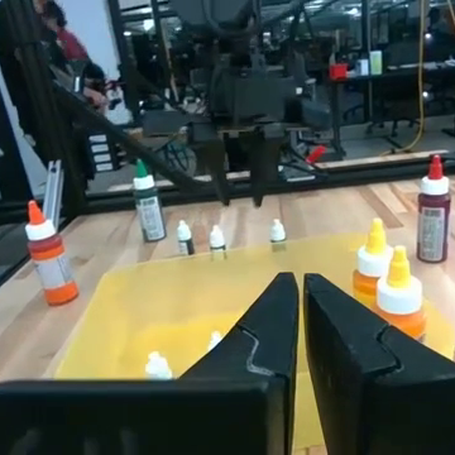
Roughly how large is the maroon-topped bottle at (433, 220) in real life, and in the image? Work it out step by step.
Physical span ≈ 12.0 cm
Endpoints: (432, 263), (435, 156)
Apparent span = √((435 - 432)² + (263 - 156)²) = 107 px
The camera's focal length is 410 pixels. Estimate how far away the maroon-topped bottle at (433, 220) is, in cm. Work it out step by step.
Depth = focal length × physical span / apparent span = 410 × 12.0 / 107 = 46.0 cm
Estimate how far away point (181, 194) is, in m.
0.772
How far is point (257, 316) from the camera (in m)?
0.079
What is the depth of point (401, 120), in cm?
452.4
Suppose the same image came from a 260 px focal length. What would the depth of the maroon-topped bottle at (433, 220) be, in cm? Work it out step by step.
Depth = focal length × physical span / apparent span = 260 × 12.0 / 107 = 29.2 cm
